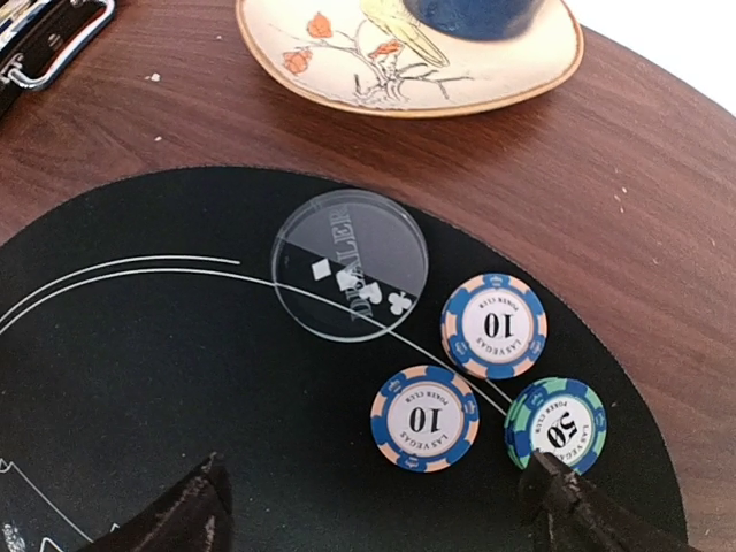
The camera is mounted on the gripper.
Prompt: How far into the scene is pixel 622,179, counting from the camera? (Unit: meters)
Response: Roughly 0.174 m.

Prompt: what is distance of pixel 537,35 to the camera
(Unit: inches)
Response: 7.2 in, roughly.

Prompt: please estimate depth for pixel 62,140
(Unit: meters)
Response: I'd say 0.181 m.

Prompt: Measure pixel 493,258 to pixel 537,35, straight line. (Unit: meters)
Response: About 0.140 m, straight-line.

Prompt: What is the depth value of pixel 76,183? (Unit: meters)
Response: It's roughly 0.171 m from the lens.

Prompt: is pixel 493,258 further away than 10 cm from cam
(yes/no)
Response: yes

